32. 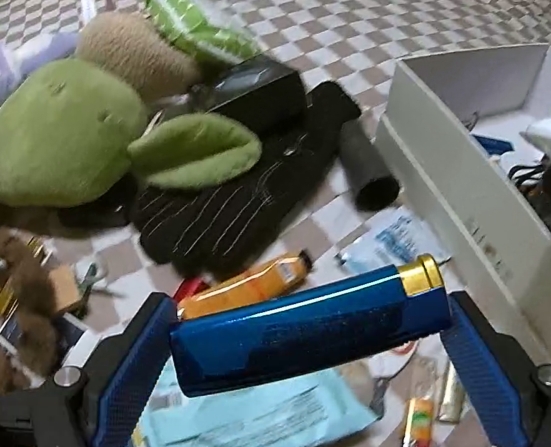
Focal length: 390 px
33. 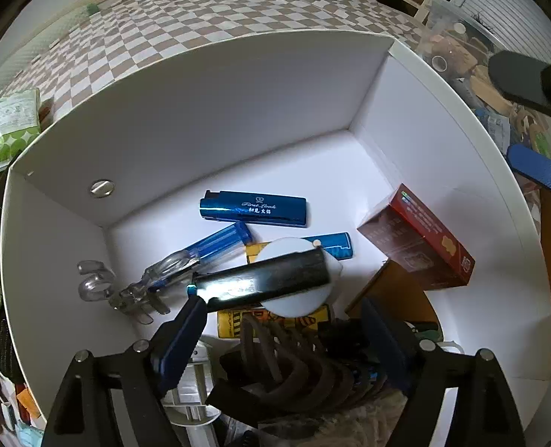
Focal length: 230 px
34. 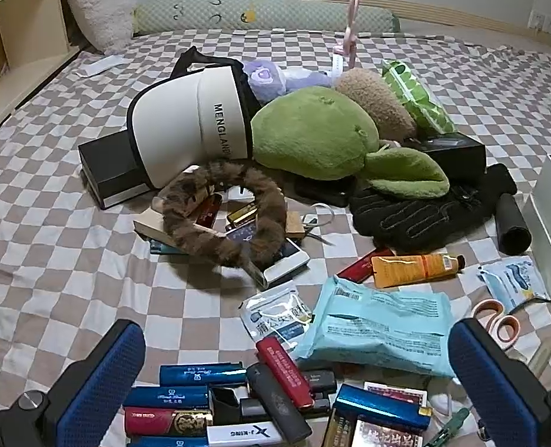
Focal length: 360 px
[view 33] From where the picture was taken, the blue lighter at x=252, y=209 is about 168mm away.
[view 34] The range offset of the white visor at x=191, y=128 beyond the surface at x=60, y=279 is 88mm.
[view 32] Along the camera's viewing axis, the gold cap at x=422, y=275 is 104mm out.
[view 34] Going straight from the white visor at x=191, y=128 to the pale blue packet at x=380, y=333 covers 342mm.
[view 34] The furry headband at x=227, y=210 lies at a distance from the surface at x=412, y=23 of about 1159mm.
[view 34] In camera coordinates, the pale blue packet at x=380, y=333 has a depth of 301mm.
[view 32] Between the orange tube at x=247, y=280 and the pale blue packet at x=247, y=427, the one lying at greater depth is the orange tube.
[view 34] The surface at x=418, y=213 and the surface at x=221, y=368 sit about 293mm from each other.
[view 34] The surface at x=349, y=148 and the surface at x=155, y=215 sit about 260mm from each other.
